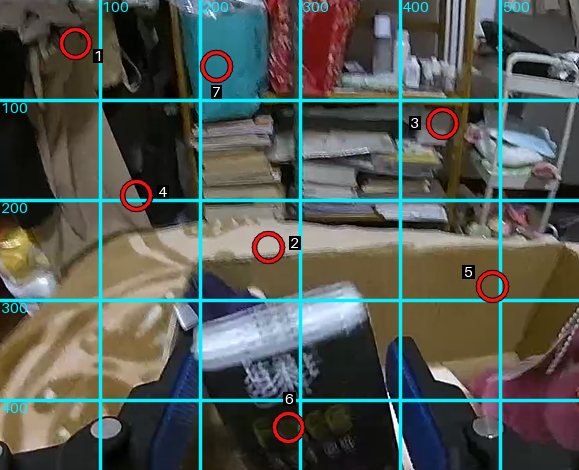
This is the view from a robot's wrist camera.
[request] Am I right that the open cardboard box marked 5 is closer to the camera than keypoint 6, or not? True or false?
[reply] False
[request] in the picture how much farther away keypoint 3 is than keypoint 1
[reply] 24.6 centimetres
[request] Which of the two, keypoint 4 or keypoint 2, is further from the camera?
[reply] Keypoint 4
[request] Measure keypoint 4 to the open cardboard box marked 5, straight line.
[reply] 90.0 centimetres
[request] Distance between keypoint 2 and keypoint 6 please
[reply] 36.0 centimetres
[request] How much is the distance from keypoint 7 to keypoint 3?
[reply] 59.0 centimetres
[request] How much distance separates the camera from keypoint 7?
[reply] 85.3 centimetres
